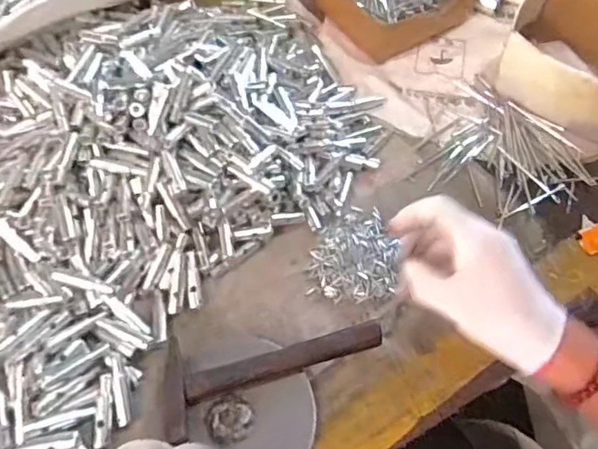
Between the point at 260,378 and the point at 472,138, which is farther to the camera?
the point at 472,138

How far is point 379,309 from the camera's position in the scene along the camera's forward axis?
19.20 inches

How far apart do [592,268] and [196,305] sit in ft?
1.229

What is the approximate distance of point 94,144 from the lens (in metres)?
0.531

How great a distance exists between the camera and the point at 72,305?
1.591ft

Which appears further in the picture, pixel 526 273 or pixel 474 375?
pixel 474 375

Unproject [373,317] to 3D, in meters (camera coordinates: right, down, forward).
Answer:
(0.069, 0.080, 0.484)

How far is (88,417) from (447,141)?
42.7cm

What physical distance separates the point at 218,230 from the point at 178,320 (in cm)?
8.4

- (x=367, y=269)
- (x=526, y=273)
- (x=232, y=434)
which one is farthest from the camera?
(x=367, y=269)

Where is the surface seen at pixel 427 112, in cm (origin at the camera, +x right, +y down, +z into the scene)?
(15.6, -13.7, 62.3)

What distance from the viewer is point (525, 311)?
1.179 ft

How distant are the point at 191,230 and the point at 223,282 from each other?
5.8 cm

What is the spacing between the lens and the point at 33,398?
45.4 centimetres

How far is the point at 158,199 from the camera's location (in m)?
0.518

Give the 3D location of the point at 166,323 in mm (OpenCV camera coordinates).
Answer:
(-110, 81, 491)

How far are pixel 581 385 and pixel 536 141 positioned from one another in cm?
31.0

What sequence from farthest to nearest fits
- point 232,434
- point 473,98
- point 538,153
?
1. point 473,98
2. point 538,153
3. point 232,434

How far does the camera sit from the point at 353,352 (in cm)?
45.4

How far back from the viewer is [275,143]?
1.765 ft

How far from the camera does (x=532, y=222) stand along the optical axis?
52.3 cm

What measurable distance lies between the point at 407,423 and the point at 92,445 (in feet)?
0.777

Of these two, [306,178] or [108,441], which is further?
[306,178]
